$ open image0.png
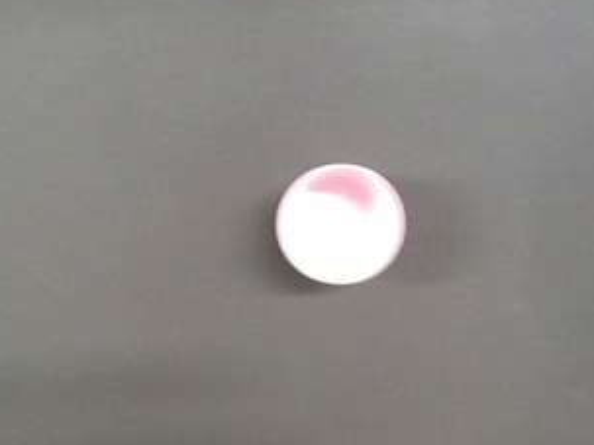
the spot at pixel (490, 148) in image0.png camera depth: 55.7 cm.
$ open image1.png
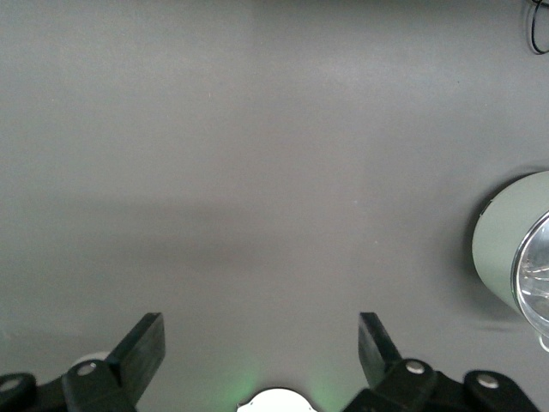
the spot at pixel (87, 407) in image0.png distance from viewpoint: 58.4 cm.
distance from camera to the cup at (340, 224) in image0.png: 55.2 cm.
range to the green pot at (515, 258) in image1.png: 48.0 cm.
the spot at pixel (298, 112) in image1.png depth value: 55.0 cm.
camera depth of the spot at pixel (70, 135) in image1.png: 57.6 cm.
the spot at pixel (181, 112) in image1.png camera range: 55.8 cm.
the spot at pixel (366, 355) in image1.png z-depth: 13.5 cm.
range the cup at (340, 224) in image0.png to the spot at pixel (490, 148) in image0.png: 12.2 cm.
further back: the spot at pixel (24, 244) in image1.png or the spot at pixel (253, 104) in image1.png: The spot at pixel (24, 244) in image1.png.
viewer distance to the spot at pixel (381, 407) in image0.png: 57.9 cm.
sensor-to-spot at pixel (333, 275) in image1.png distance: 62.4 cm.
